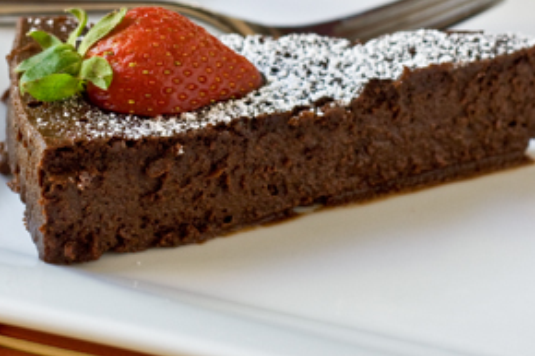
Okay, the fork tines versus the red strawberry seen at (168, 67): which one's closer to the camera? the red strawberry
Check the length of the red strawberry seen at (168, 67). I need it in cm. 3.3 cm
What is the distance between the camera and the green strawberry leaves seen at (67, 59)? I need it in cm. 44.9 cm
